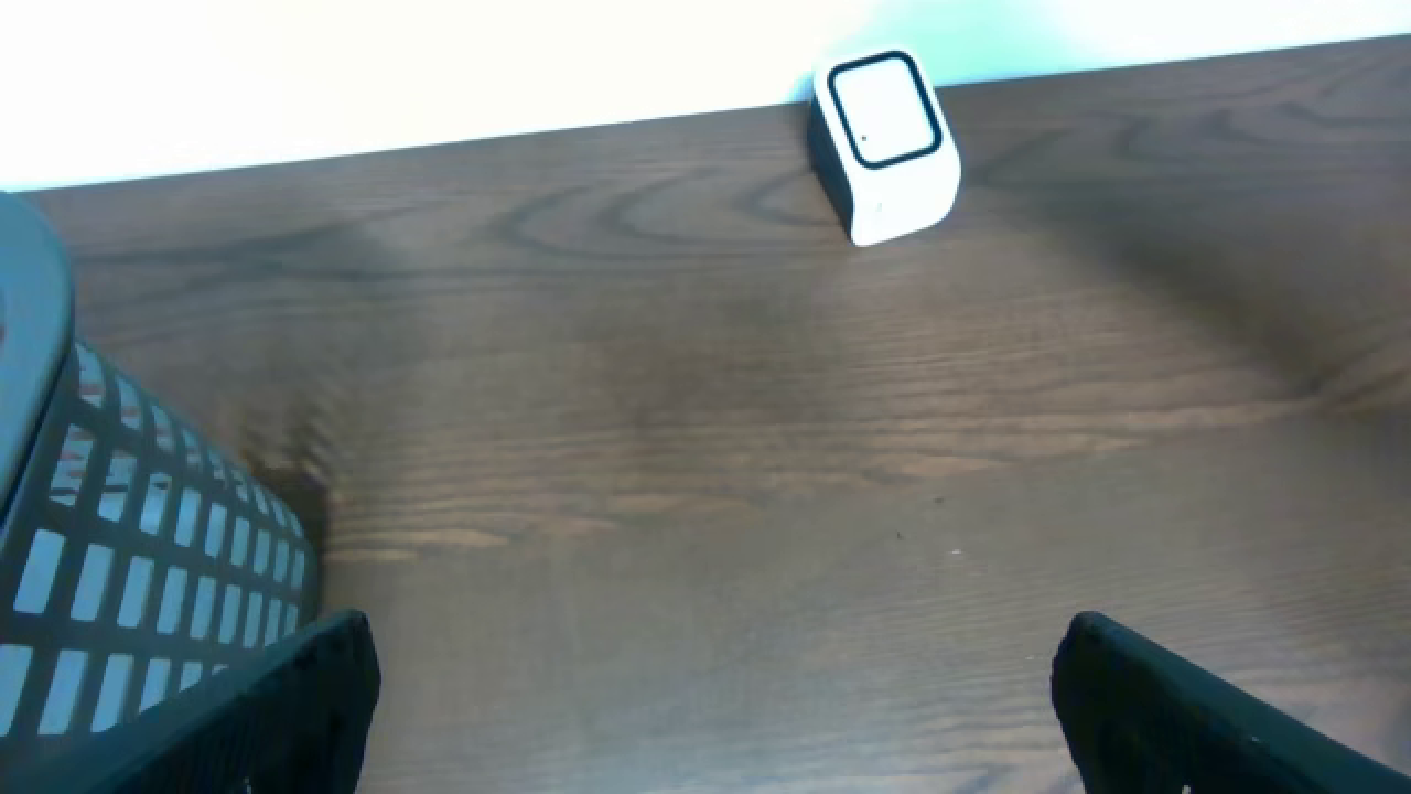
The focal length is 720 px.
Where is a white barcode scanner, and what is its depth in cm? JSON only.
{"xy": [885, 153], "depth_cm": 52.4}
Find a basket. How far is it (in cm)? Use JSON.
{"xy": [159, 563], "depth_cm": 28.9}
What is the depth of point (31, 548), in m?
0.227
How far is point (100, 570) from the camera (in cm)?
25.6
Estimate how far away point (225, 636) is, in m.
0.334
